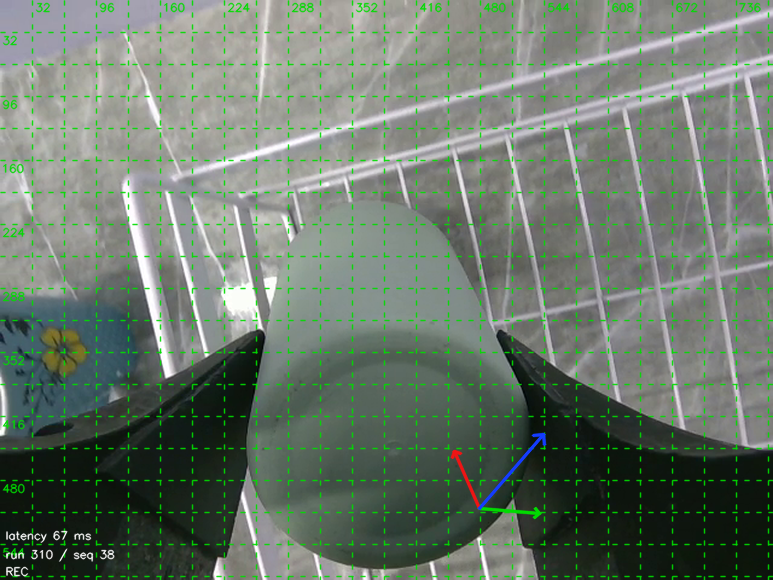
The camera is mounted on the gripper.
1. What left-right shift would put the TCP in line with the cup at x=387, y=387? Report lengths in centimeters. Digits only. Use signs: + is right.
0.4
